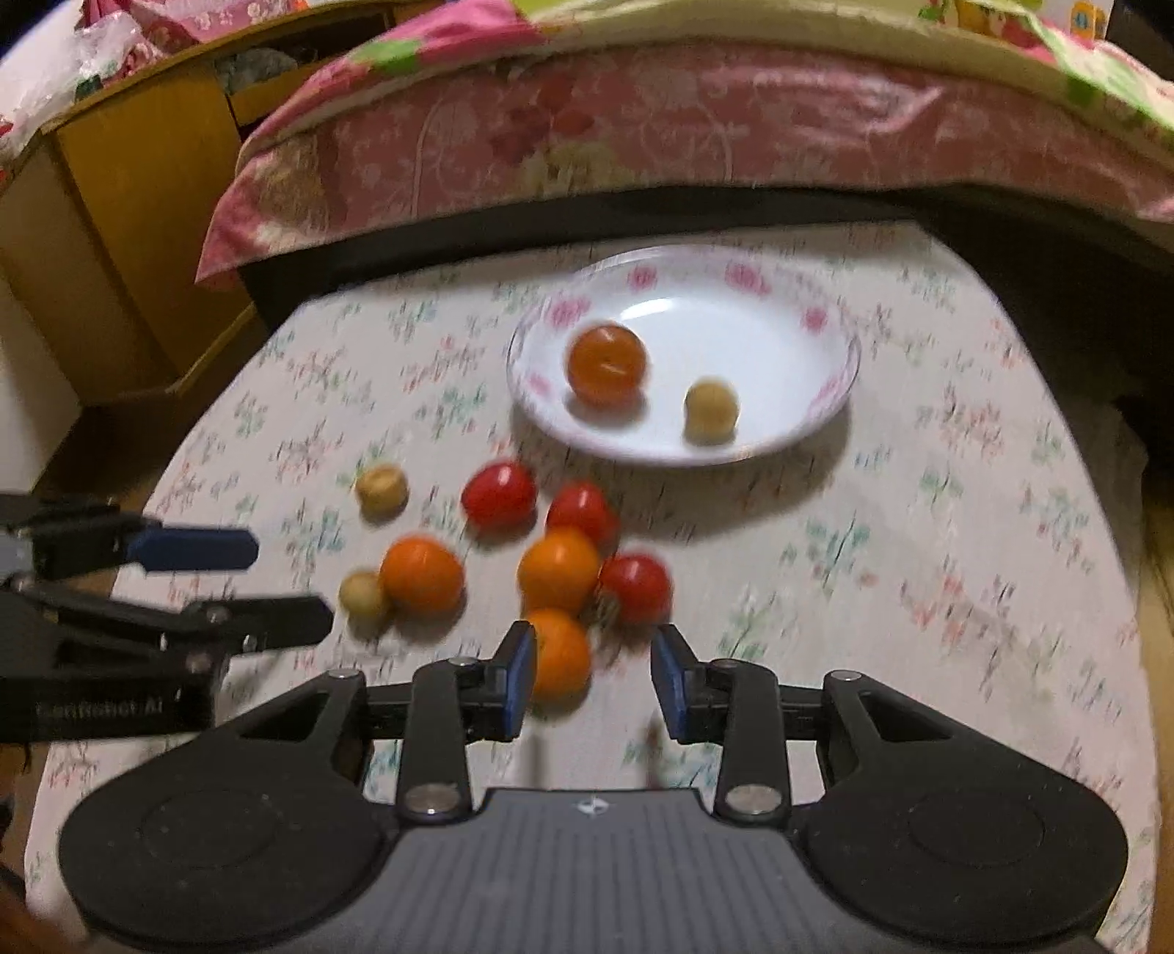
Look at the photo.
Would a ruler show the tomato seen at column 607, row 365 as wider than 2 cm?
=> Yes
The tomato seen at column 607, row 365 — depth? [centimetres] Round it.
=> It's roughly 26 cm from the lens.
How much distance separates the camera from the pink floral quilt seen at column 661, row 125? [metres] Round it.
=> Roughly 0.32 m from the viewpoint.
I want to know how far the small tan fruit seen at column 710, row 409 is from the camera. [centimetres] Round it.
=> Estimated at 24 cm.
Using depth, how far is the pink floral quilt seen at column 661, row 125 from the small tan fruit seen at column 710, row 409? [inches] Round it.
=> Around 9 in, point to point.
